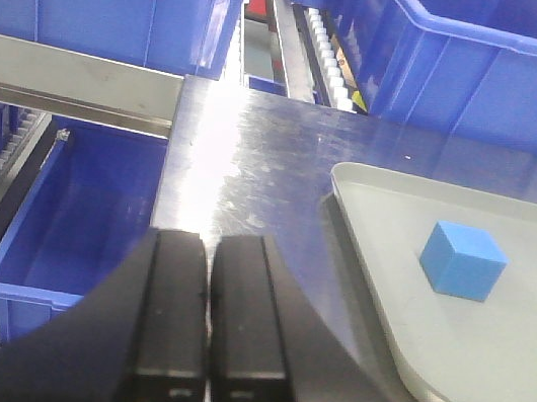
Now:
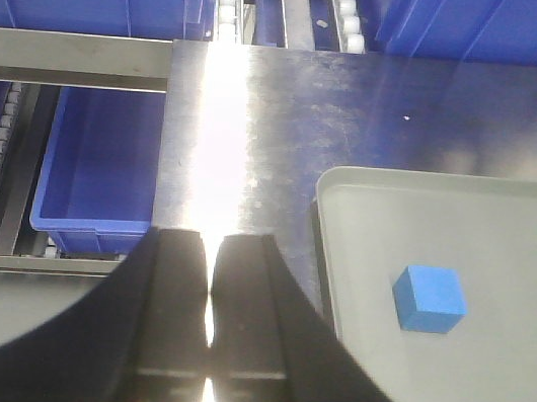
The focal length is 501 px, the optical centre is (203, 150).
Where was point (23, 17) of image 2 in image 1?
[47, 33]
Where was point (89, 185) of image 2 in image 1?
[49, 274]
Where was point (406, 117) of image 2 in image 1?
[408, 157]
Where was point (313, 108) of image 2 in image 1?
[318, 135]
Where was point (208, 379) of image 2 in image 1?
moved
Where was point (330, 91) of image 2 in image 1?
[334, 129]
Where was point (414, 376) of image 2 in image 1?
[457, 335]
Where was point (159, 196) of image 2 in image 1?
[168, 161]
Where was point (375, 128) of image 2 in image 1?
[379, 157]
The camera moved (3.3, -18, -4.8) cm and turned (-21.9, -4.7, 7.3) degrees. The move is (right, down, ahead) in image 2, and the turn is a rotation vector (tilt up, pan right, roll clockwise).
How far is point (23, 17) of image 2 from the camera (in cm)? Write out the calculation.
In image 1: (47, 33)
Lens distortion: small
Without the rotation = (47, 33) rotated by (21.9, 4.7, -7.3) degrees = (39, -171)
Disparity in y = -171 − 17 = -188 px
Pixels from centre = -171 − 150 = -321 px
Depth = (focal length × move down − pixels from centre × move ahead) ÷ disparity = (501 × (-18) − (-321) × (-4.8)) ÷ (-188) = (-9018 − 1540.8) ÷ (-188) = -10558.8 ÷ (-188) = 56.2 cm
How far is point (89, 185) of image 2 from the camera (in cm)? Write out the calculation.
In image 1: (49, 274)
Lens distortion: small
Without the rotation = (49, 274) rotated by (21.9, 4.7, -7.3) degrees = (101, 95)
Disparity in y = 95 − 185 = -90 px
Pixels from centre = 95 − 150 = -55 px
Depth = (focal length × move down − pixels from centre × move ahead) ÷ disparity = (501 × (-18) − (-55) × (-4.8)) ÷ (-90) = (-9018 − 264) ÷ (-90) = -9282 ÷ (-90) = 103.1 cm
